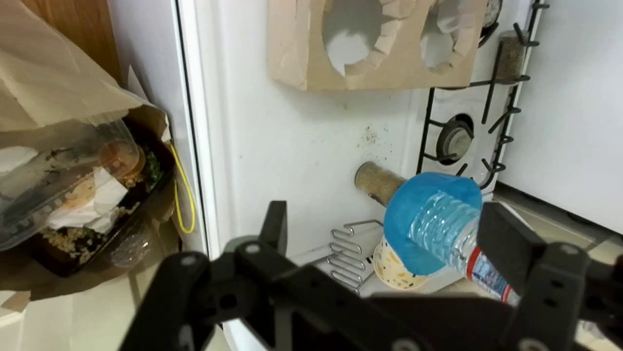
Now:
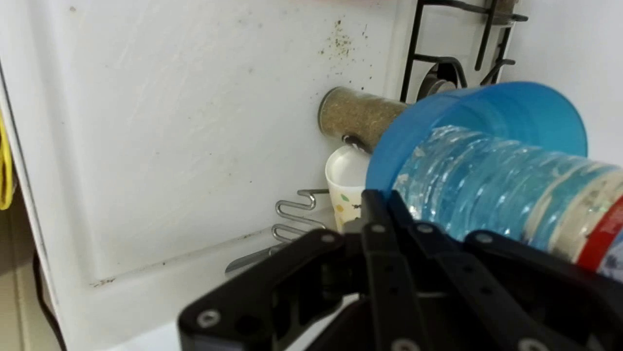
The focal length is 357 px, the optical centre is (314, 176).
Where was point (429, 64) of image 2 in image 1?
[439, 127]
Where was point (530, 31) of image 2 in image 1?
[538, 81]
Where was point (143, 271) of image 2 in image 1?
hidden
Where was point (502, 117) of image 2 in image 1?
[450, 199]
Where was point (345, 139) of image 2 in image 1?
[370, 196]
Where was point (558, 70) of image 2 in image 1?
[560, 115]
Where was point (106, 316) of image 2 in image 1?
hidden
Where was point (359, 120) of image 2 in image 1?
[377, 187]
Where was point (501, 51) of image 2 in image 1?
[511, 99]
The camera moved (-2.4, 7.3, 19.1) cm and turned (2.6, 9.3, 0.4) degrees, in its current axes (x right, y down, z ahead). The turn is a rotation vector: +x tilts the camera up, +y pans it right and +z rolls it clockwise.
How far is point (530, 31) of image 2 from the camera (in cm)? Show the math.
In image 1: (538, 81)
Lens distortion: small
Corrected for the turn = (538, 81) rotated by (-2.6, -9.3, -0.4) degrees = (462, 104)
Disparity in y = 104 − 31 = 73 px
Pixels from centre = 104 − 176 = -72 px
Depth = (focal length × move down − pixels from centre × move ahead) / disparity = (357 × 7.3 − (-72) × 19.1) / 73 = (2606.1 − (-1375.2)) / 73 = 3981.3 / 73 = 54.5 cm
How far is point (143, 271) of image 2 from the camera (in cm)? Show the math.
In image 1: hidden, so can't triangulate
Depth ≈ 23.3 cm
